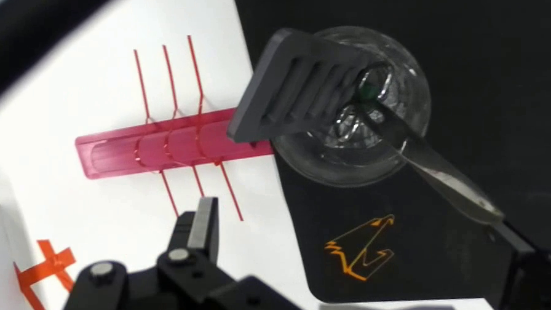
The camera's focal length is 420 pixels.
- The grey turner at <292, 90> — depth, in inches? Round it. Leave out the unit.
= 7
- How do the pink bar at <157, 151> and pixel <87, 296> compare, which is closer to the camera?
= pixel <87, 296>
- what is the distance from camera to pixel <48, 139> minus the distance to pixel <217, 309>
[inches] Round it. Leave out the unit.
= 12
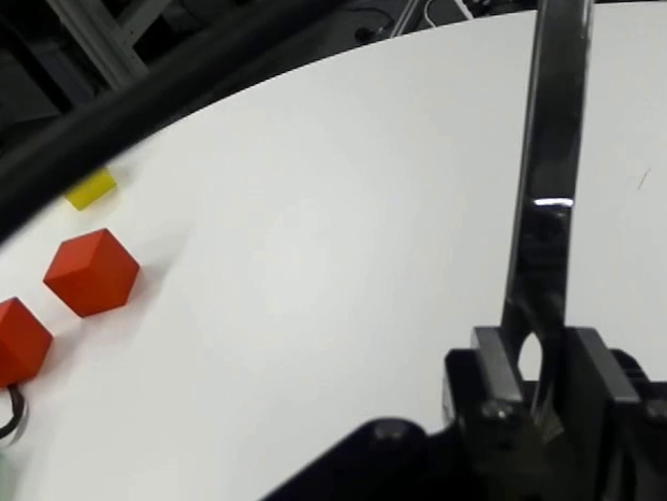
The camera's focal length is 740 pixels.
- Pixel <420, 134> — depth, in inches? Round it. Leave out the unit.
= 25
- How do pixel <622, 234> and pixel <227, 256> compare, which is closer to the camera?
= pixel <622, 234>
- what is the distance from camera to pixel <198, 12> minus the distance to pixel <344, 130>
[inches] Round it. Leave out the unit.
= 90
